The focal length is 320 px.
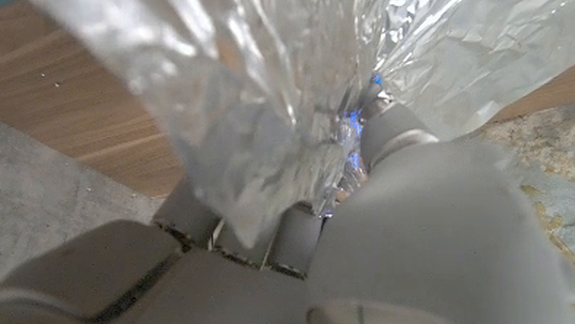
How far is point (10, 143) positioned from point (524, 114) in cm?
72.5

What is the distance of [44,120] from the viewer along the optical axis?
0.467m

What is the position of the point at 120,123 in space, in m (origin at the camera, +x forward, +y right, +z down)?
(0.473, -0.230, -0.047)

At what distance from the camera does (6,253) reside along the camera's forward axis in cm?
44.1

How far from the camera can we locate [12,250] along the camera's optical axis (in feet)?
1.466

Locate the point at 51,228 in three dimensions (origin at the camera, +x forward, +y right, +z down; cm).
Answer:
(49.8, -34.8, 9.4)

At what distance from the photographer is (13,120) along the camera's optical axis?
46.7 cm

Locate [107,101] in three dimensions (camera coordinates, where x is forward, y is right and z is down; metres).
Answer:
(0.436, -0.226, -0.068)

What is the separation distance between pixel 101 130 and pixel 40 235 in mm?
166

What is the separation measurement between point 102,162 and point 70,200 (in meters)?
0.072

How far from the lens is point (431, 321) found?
4.6 centimetres

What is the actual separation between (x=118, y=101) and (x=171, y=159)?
0.453ft

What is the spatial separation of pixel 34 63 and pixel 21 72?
0.024 meters

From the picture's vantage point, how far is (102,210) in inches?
22.82

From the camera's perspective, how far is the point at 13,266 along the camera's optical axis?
44.3 centimetres

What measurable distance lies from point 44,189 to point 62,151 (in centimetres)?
6.0

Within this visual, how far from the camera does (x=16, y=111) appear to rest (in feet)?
1.482

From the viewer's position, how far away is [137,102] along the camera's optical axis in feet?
1.433
